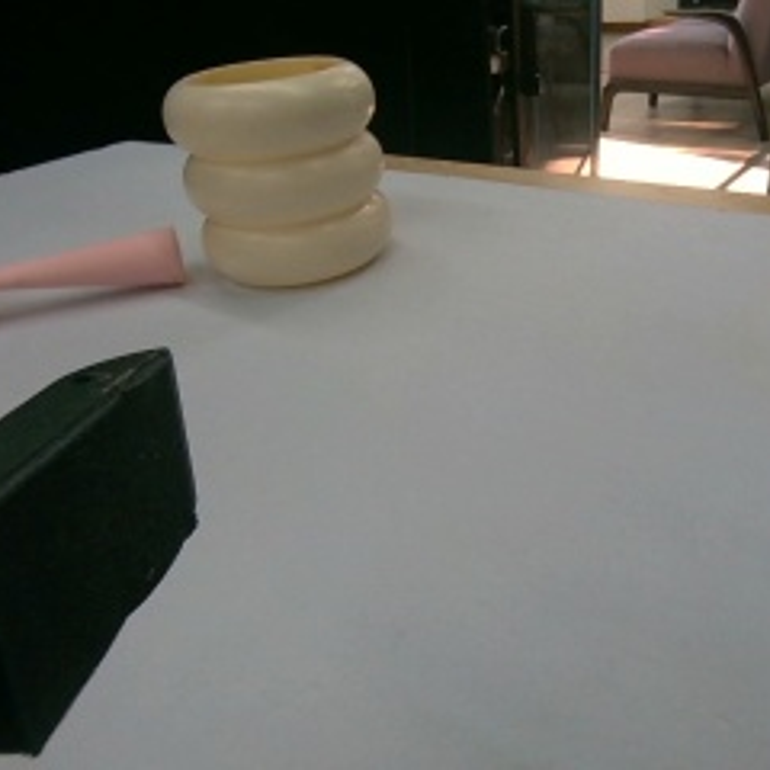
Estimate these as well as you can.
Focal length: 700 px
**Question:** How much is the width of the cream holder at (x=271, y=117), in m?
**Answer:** 0.098 m

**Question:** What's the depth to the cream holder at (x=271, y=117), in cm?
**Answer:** 31.6 cm

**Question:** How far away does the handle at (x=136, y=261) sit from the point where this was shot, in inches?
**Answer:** 14.2 in

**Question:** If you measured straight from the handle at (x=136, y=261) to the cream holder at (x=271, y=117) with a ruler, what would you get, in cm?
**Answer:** 11.1 cm

